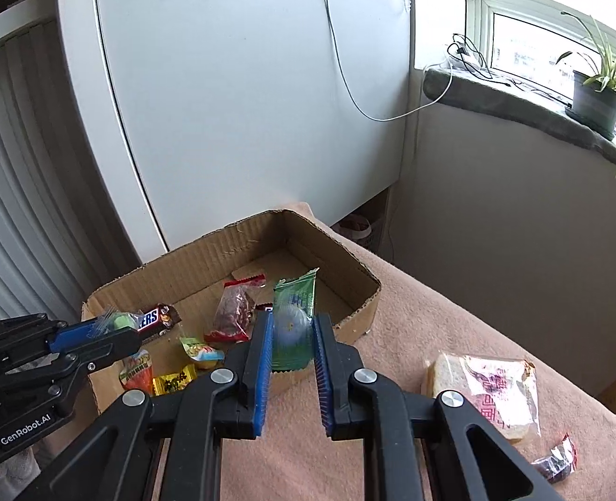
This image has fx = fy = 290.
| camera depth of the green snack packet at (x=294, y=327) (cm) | 12 |
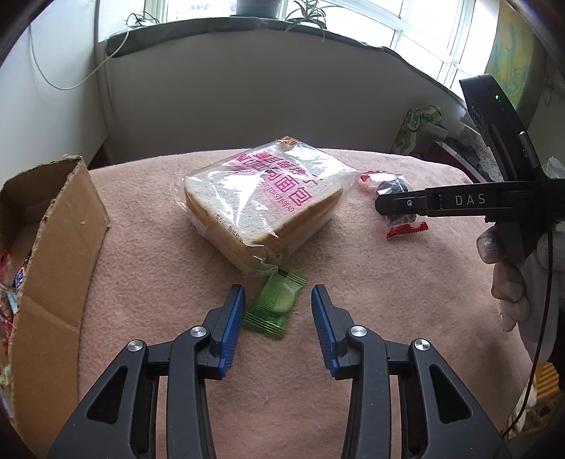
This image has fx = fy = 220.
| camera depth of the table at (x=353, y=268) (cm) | 15 |
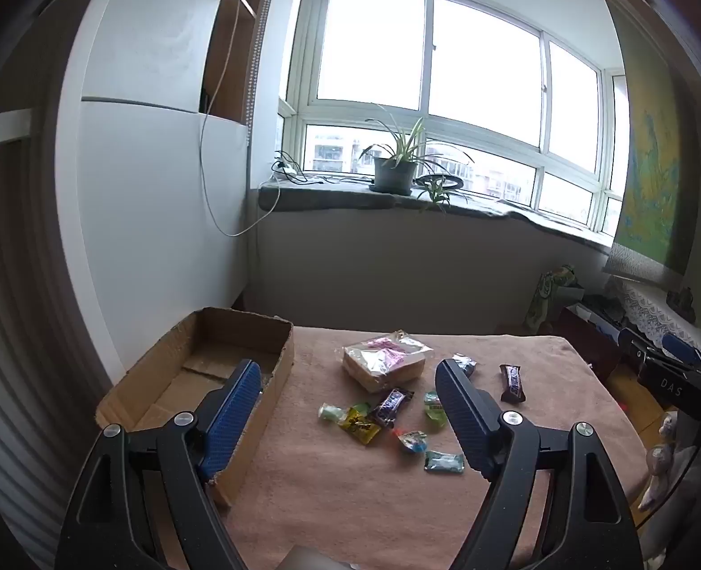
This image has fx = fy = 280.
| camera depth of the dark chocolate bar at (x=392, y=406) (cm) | 31 |
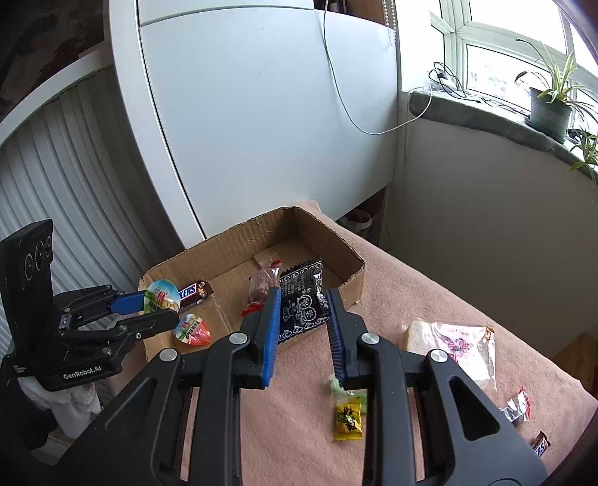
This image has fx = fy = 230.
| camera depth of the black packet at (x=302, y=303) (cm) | 12 |
